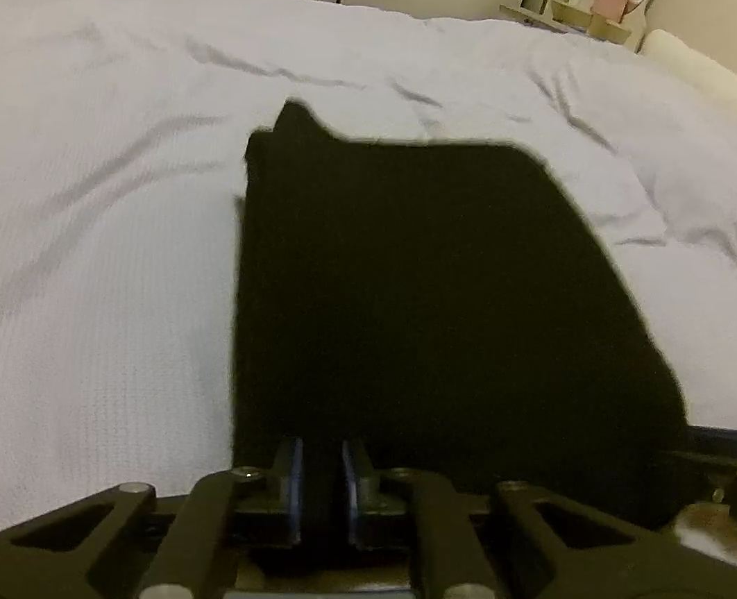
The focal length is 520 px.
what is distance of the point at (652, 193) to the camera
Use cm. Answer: 60.4 cm
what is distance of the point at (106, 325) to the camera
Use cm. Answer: 19.9 cm
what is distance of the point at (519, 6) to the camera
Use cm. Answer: 212.8 cm
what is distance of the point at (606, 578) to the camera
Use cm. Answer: 5.9 cm
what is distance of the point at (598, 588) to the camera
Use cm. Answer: 5.8 cm
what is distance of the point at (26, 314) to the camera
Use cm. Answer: 18.9 cm
